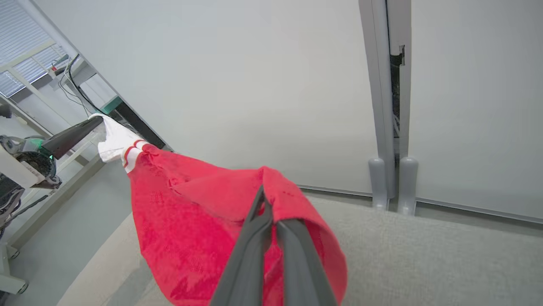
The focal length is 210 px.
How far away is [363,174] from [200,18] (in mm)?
529

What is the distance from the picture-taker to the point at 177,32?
1.667 ft

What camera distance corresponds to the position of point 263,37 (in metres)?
0.415

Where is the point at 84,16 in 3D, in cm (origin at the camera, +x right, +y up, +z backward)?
(-59.5, 48.8, -62.8)

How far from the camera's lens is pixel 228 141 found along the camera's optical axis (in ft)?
2.453

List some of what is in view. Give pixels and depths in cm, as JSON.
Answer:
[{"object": "grey post", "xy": [384, 85], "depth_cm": 37.1}, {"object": "desk", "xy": [424, 255], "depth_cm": 26.0}, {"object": "pale wall", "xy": [233, 64], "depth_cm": 49.7}]

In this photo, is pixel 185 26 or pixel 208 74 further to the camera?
pixel 208 74

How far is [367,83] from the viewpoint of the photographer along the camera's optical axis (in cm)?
38.2

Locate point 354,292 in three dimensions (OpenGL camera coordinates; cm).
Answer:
(10.2, -15.0, -25.4)

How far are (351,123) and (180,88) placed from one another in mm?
529

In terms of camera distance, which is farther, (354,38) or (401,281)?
(354,38)

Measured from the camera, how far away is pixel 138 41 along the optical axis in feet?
1.952

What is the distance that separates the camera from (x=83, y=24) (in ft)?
2.157

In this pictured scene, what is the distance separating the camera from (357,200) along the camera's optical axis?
60.0 centimetres

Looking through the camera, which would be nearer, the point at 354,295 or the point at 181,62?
the point at 354,295

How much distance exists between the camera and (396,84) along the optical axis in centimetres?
36.3

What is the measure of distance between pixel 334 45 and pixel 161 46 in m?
0.477

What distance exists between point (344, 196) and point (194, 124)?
584 millimetres
